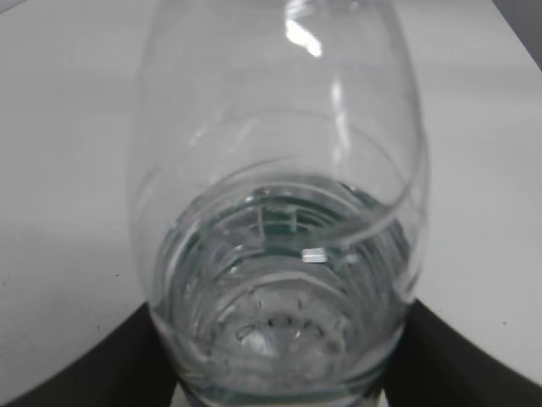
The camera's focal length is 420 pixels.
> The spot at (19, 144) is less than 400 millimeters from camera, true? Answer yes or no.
yes
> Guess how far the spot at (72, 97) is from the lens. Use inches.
about 13.4 inches
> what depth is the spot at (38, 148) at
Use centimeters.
about 28.6 centimeters
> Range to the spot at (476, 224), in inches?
about 8.7 inches
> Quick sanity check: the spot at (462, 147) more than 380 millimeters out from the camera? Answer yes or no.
no
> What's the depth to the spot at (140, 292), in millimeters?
about 195 millimeters
